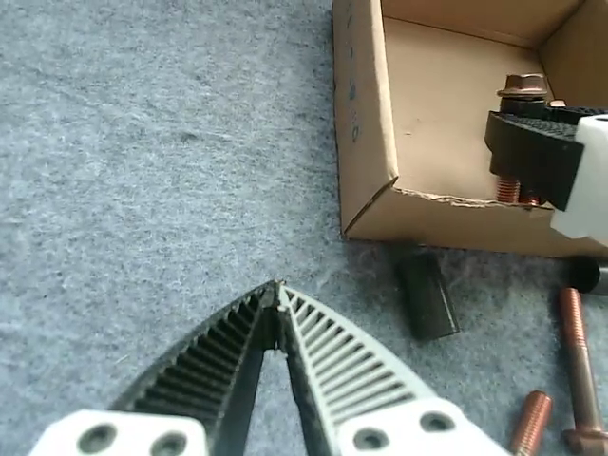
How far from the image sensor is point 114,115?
19.5 cm

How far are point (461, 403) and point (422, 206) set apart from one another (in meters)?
0.085

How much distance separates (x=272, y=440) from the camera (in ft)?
0.511

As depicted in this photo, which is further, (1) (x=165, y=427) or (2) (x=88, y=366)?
(2) (x=88, y=366)

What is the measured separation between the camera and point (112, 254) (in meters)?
0.169

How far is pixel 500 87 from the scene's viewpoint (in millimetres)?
262

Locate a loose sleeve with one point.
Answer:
[427, 297]

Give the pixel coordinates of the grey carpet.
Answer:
(162,161)

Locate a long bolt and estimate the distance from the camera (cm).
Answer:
(577, 361), 19.0 cm

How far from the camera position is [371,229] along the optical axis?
18.6cm

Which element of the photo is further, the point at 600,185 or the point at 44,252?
the point at 44,252

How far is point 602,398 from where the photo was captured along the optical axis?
194 millimetres

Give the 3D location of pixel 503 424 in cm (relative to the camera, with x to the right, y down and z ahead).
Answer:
(8.3, 8.1, 17.8)

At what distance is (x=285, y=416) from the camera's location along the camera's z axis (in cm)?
16.0

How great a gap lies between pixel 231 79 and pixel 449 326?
0.514 ft

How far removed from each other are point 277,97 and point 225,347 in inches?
6.03

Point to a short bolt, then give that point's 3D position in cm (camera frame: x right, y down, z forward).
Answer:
(529,422), at (9.2, 7.9, 17.4)

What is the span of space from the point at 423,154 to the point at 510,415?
5.03 inches

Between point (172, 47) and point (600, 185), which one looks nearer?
point (600, 185)

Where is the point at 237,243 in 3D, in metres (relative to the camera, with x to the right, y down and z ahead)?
(-0.028, 0.007, 0.183)

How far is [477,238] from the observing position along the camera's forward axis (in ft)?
0.639
